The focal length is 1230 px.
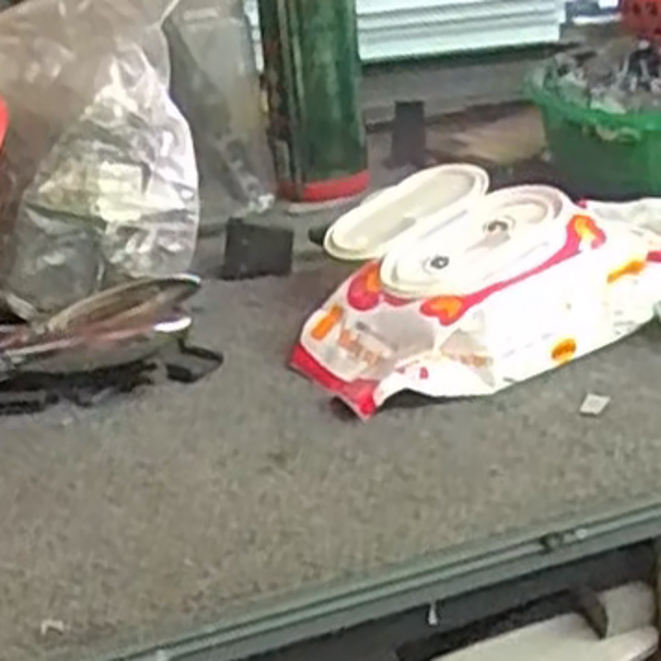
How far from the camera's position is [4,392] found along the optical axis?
1.902 ft

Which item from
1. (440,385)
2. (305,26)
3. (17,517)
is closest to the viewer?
(17,517)

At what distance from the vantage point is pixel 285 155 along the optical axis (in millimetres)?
811

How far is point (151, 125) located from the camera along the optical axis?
2.111 feet

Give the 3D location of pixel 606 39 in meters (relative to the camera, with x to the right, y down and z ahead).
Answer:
(0.167, -0.176, 0.761)

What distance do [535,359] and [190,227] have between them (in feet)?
0.68

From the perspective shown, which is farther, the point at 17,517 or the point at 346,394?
the point at 346,394

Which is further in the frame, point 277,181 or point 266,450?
point 277,181

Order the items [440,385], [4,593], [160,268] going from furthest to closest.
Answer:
[160,268] → [440,385] → [4,593]

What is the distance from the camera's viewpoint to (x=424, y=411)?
542 millimetres

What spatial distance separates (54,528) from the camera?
1.586 ft

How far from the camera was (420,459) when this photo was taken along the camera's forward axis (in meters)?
0.51

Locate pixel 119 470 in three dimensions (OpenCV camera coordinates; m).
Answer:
(-0.090, 0.060, 0.520)

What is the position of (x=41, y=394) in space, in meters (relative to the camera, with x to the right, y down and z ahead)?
(-0.138, 0.031, 0.578)

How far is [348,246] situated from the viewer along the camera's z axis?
0.63 metres

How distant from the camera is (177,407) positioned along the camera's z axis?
569 millimetres

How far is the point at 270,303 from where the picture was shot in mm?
680

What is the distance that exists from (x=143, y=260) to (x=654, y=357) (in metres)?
0.26

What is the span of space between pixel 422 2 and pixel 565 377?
0.62m

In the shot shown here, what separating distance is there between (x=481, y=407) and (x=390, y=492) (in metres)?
0.08

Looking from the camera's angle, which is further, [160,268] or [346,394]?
[160,268]

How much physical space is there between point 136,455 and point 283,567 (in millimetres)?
109

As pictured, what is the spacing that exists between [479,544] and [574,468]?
63mm
